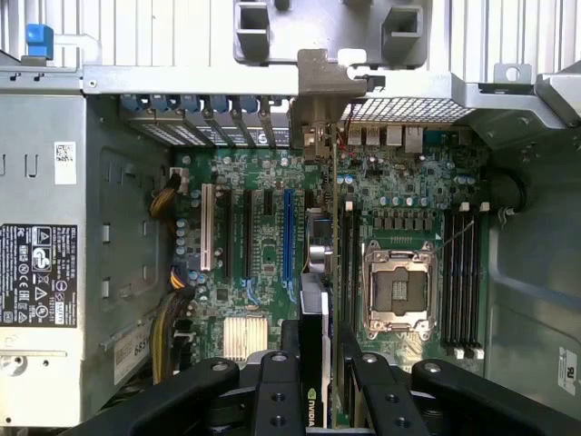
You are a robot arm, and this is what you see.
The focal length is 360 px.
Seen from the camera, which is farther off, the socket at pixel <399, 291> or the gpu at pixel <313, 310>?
the socket
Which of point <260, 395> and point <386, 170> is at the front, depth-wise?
point <260, 395>
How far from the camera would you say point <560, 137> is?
10.0 inches
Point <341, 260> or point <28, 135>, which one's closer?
point <28, 135>
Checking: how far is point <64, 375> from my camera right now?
8.9 inches
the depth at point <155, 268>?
13.2 inches
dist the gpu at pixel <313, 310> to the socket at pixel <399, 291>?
9.9 inches
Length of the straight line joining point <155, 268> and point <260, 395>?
10.8 inches
